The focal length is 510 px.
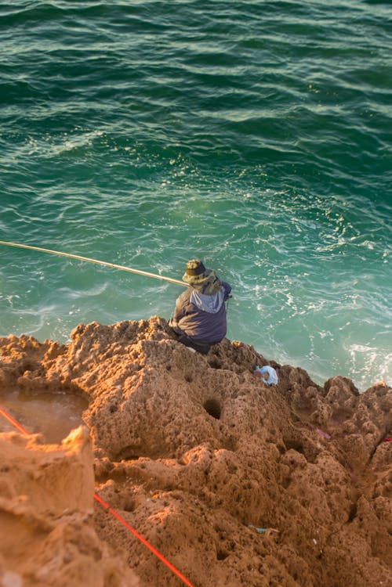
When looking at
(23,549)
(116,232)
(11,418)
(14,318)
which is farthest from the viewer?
(116,232)

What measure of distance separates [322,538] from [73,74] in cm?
1456

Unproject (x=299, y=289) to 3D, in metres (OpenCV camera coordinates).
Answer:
(2.01, -0.08, 9.94)

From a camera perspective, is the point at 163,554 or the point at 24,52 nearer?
the point at 163,554

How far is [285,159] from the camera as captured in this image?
12.8m

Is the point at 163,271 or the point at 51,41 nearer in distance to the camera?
the point at 163,271

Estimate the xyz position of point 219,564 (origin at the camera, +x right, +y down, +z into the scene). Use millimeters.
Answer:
(165, 1938, 3635)

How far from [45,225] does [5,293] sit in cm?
196

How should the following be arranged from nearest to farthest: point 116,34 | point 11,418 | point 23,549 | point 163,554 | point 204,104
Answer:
point 23,549
point 163,554
point 11,418
point 204,104
point 116,34

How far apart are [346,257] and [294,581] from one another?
25.4 feet

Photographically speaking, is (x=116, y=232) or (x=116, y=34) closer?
(x=116, y=232)

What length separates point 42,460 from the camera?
279 cm

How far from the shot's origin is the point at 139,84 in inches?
586

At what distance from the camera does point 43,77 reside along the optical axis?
48.5 feet

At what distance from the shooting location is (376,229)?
1104 cm

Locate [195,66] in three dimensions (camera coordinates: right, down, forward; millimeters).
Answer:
(-12, -7012, 15742)

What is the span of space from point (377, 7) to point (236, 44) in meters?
6.15

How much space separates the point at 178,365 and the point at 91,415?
3.62 ft

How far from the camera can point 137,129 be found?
1316cm

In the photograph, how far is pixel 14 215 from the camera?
1078 cm

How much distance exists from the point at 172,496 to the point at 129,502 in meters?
0.34

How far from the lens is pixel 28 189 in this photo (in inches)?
448

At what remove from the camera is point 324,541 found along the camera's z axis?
4.25 metres
